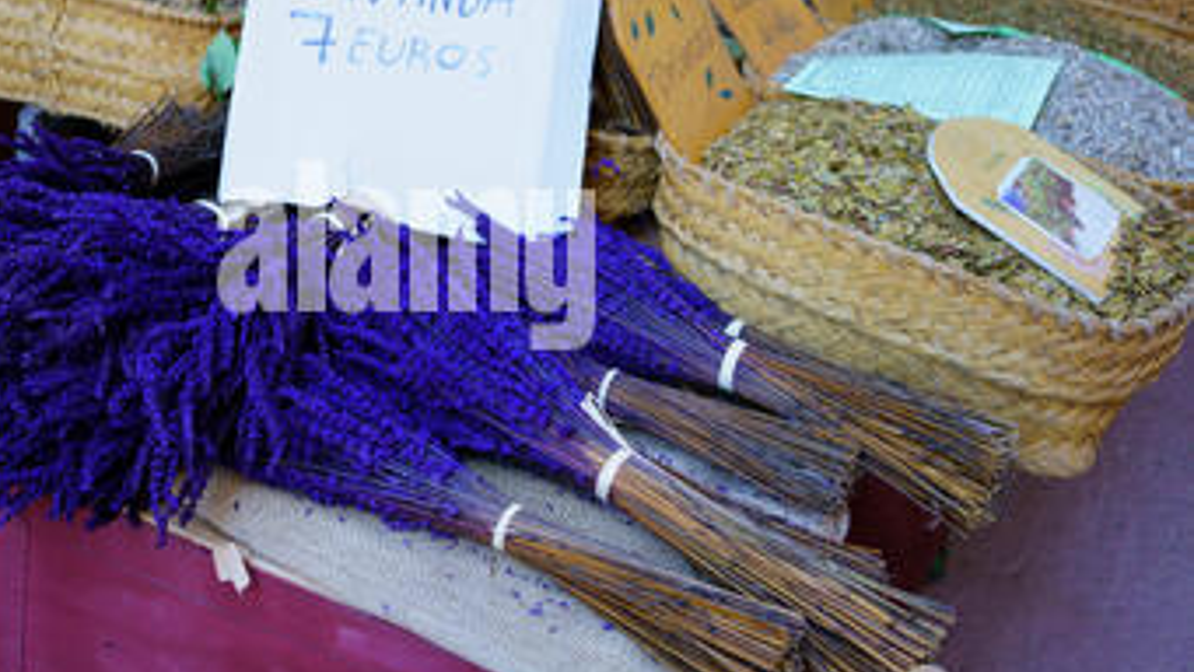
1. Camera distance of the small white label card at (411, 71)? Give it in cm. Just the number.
105.5
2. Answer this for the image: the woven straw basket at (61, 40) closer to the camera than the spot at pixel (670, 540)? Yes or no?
No
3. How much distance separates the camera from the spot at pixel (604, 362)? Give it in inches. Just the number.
39.1
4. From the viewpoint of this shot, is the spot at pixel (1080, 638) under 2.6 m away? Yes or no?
Yes
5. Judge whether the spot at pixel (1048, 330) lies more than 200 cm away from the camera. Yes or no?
No
